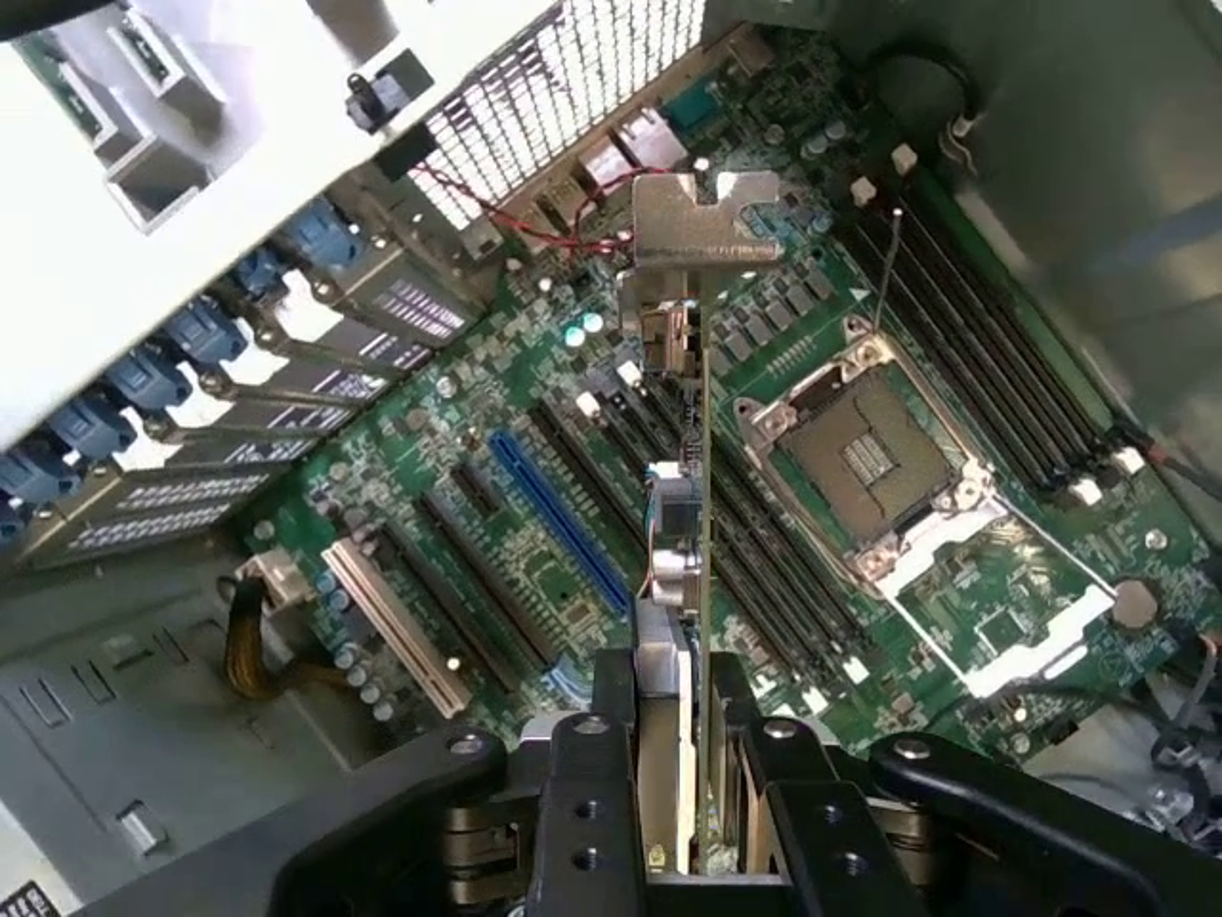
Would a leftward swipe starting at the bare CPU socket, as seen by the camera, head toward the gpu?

Yes.

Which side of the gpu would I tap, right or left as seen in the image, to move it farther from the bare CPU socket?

Right.

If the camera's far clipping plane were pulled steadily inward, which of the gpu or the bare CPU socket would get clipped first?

The bare CPU socket.

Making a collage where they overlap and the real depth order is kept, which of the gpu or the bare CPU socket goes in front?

The gpu.

